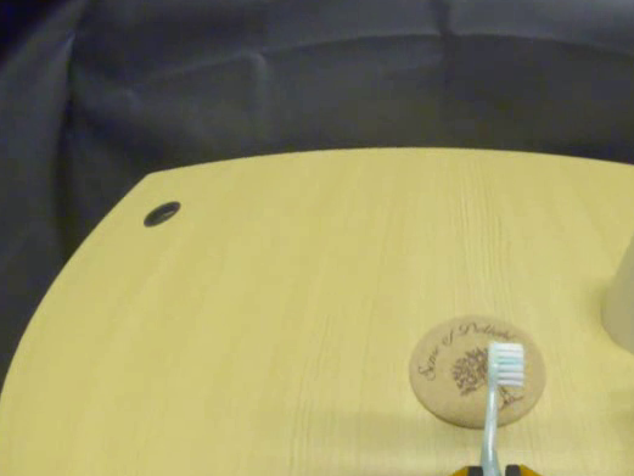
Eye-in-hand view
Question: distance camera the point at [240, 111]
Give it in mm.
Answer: 742 mm

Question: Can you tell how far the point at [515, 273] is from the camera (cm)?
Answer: 29.5 cm

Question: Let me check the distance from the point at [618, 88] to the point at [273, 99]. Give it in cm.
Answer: 62.1 cm

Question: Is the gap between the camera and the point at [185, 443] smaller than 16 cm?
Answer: nope

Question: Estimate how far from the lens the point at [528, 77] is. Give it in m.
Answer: 0.539 m

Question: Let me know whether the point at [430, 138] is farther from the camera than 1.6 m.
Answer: nope

